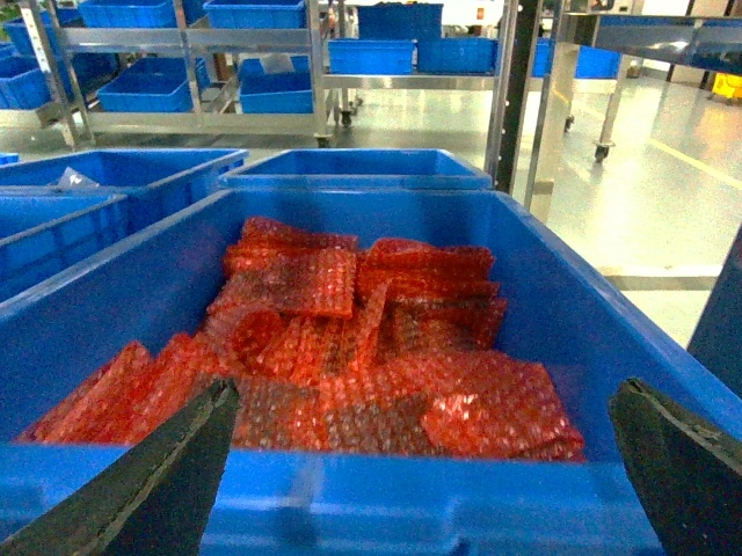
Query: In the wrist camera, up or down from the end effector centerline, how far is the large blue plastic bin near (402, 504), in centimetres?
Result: down by 5.3
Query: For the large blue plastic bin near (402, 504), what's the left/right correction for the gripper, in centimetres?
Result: left by 0.2
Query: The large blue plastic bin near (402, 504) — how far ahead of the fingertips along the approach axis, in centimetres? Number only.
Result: 1.0
